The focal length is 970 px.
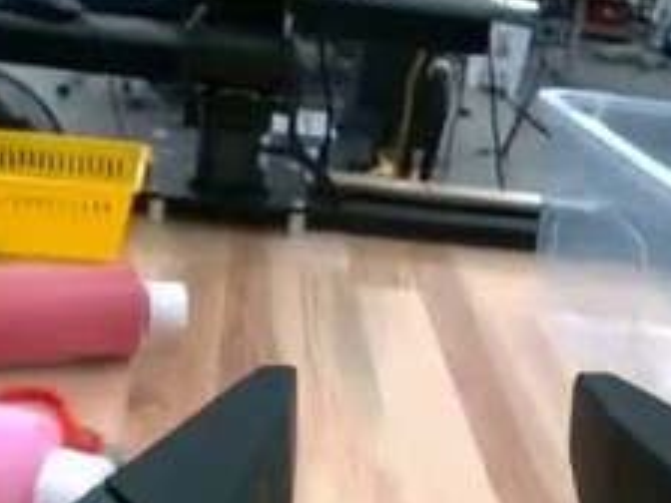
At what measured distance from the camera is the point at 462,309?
2.149 feet

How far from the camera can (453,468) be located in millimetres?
465

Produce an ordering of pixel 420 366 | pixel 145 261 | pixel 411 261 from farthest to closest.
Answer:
1. pixel 411 261
2. pixel 145 261
3. pixel 420 366

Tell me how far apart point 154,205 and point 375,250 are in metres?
0.173

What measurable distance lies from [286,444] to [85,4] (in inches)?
29.27

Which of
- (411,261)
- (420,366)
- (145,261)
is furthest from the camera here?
(411,261)

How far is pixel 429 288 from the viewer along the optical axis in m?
0.684

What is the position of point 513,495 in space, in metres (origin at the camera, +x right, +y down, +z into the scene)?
(0.083, 0.113, 0.452)

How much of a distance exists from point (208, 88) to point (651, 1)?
4.369 m

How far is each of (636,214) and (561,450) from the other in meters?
0.126

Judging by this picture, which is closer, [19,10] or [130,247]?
[130,247]

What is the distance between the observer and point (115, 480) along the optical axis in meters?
0.077

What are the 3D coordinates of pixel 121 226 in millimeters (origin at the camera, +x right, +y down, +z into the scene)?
(-140, -17, 639)

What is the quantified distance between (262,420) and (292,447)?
0.45 inches

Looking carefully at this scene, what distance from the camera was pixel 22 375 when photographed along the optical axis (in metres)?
0.493

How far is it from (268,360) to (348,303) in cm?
10.6

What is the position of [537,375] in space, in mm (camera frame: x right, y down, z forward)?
(119, 73, 574)

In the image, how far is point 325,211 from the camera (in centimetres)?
77.2

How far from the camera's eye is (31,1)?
0.765 metres

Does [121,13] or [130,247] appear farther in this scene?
[121,13]

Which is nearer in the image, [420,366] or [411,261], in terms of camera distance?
[420,366]

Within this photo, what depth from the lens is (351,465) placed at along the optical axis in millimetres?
457

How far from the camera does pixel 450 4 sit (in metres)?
1.252
